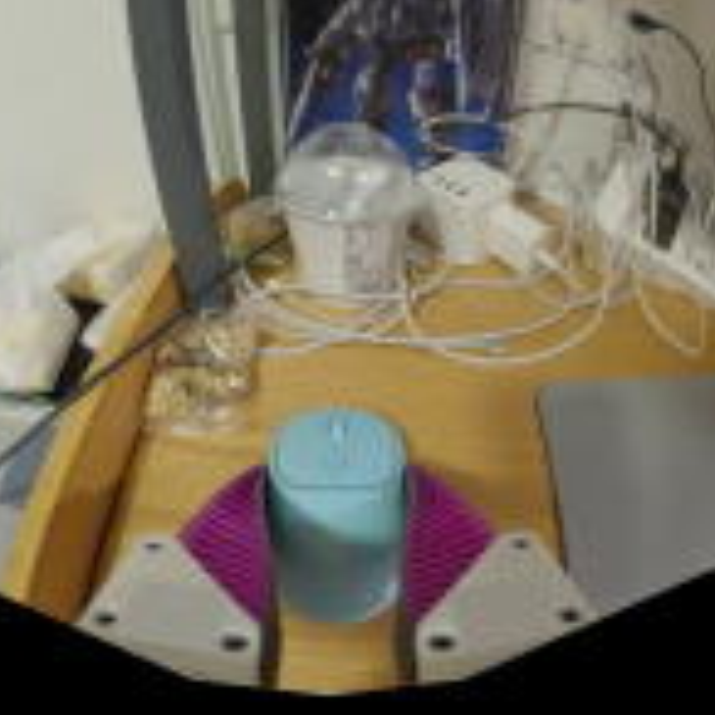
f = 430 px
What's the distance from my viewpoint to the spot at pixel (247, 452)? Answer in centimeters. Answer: 22.1 cm
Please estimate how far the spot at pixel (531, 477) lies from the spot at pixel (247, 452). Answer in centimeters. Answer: 15.2 cm
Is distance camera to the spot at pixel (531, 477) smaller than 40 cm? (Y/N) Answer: Y
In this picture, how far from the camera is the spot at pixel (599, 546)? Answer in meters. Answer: 0.179 m
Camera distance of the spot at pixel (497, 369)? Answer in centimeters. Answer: 26.1 cm
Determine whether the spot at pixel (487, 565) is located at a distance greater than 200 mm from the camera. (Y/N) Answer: N
